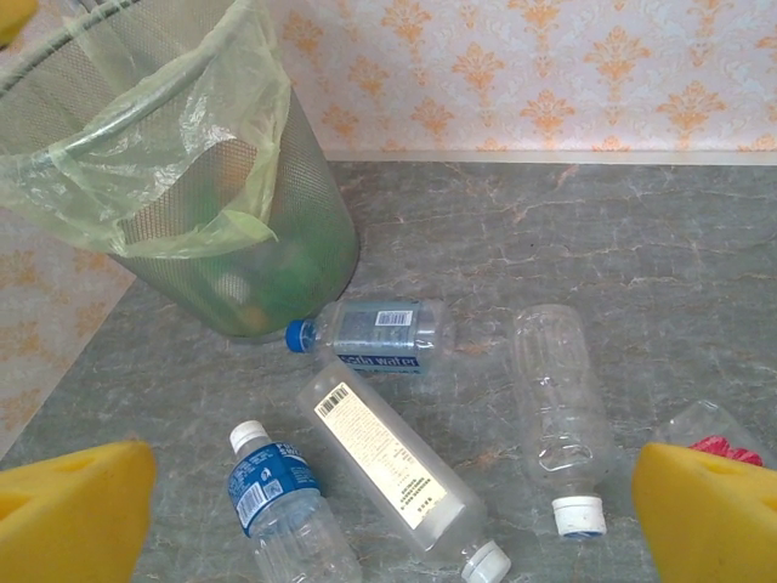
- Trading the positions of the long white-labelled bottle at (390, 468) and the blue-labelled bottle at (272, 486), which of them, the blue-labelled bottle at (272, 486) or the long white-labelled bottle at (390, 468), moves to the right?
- the blue-labelled bottle
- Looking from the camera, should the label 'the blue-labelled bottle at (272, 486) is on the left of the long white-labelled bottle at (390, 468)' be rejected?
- no
